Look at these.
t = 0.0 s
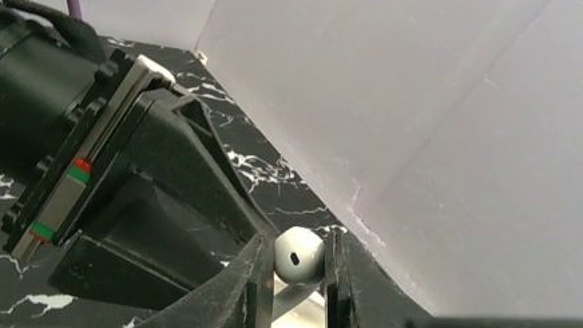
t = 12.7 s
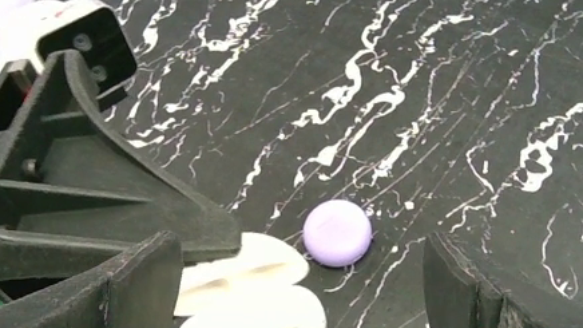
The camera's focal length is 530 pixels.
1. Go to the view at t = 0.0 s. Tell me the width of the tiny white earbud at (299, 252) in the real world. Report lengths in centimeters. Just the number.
1.4
